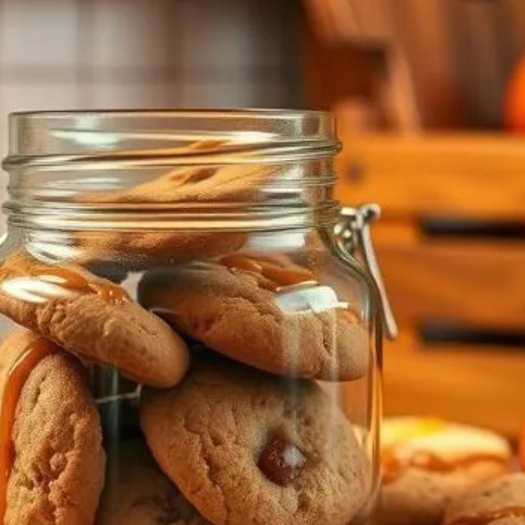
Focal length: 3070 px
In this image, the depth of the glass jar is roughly 0.872 metres.
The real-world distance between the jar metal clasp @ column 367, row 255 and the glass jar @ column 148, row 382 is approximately 0.137 metres.
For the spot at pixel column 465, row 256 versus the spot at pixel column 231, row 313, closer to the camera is the spot at pixel column 231, row 313.
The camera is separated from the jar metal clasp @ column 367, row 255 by 0.985 metres.
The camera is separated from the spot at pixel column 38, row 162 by 0.922 metres.
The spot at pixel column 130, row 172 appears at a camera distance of 0.912 metres.
